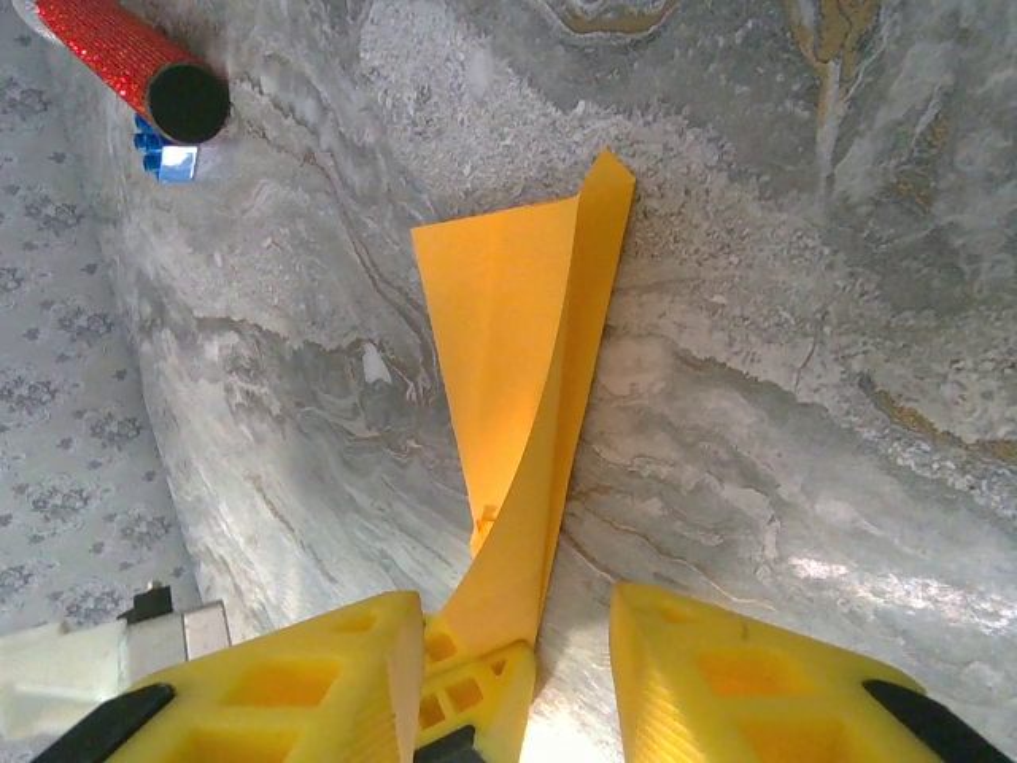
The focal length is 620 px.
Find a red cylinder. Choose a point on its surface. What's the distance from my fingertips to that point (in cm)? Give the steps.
Where the fingertips would meet: at (517, 617), depth ≈ 9.3 cm
Red cylinder: at (164, 83), depth ≈ 28.2 cm
Forward = object depth - fingertip depth = 28.2 - 9.3 = 18.9 cm
Right of the fingertips ≈ -16.0 cm
Down from the fingertips ≈ -17.3 cm
Straight-line distance = sqrt(forward^2 + right^2 + down^2) = sqrt(18.9^2 + (-16.0)^2 + (-17.3)^2) = 30.2 cm
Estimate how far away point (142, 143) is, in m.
0.353
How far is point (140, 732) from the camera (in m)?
0.057
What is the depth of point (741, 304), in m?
0.132
